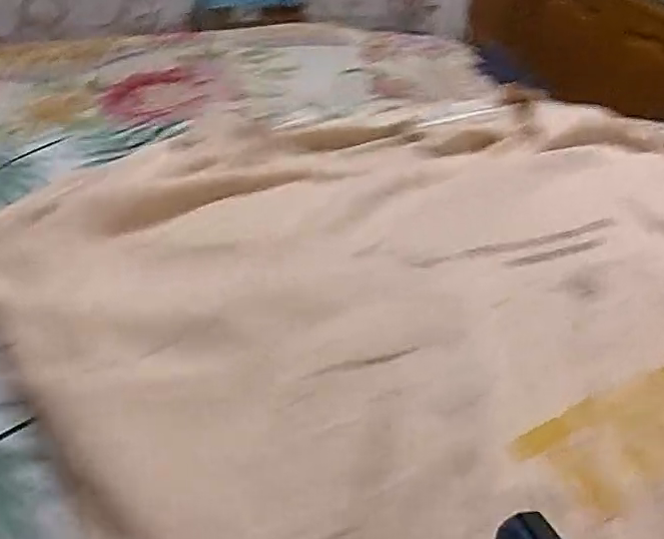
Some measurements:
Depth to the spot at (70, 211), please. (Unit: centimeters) about 25 cm
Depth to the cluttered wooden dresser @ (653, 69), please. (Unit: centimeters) about 148 cm
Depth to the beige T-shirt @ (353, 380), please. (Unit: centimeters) about 20 cm
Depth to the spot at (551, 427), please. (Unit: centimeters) about 20 cm
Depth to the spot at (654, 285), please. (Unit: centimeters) about 28 cm
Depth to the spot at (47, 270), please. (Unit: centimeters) about 22 cm
